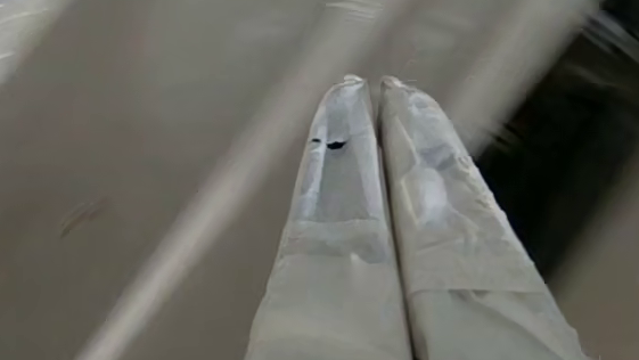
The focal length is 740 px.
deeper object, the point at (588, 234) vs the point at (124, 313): point at (588, 234)
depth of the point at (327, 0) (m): 0.30
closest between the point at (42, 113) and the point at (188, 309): point at (188, 309)
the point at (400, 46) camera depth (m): 0.28
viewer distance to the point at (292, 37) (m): 0.30
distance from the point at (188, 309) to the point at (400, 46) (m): 0.13
